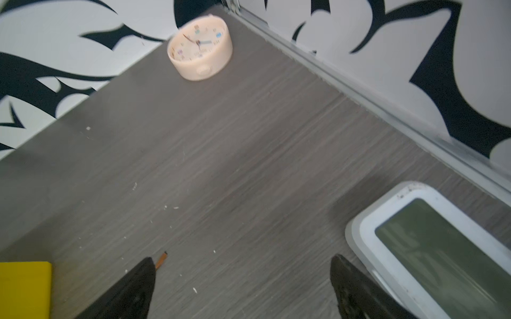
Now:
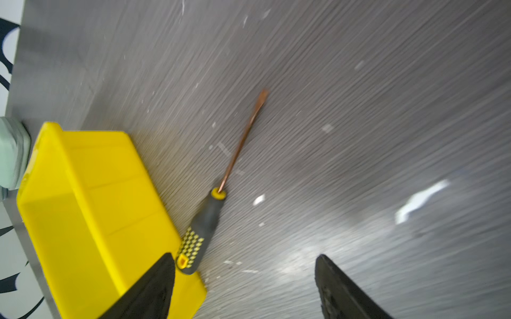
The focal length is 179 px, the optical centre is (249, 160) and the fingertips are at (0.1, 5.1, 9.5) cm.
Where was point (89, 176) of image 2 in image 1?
out of view
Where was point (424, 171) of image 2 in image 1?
out of view
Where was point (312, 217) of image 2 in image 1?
out of view
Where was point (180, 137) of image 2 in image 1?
[97, 276]
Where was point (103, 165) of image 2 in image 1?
[7, 298]
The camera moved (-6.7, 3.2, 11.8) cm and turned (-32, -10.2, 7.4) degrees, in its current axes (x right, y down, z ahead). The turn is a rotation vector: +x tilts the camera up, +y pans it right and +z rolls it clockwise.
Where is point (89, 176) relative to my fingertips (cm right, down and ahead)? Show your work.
In image 1: out of view, so can't triangulate
Estimated depth ≈ 17.4 cm
Right of the camera ≈ -15.6 cm
Down from the camera ≈ 1.4 cm
From the fingertips = (right, down, depth) - fingertips = (-15.6, 1.4, 17.4) - (0.1, 5.1, 9.5) = (-15.7, -3.7, 7.9) cm
Between the fingers? no
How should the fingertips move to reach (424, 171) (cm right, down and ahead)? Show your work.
In image 1: out of view, so can't triangulate
Estimated depth ≈ 11.1 cm
Right of the camera = (x - centre x) × depth / focal length = (424 - 249) × 11.1 / 179 = 10.9 cm
Down from the camera = (y - centre y) × depth / focal length = (171 - 160) × 11.1 / 179 = 0.7 cm
From the fingertips = (right, down, depth) - fingertips = (10.9, 0.7, 11.1) - (0.1, 5.1, 9.5) = (10.8, -4.4, 1.6) cm
Between the fingers? no
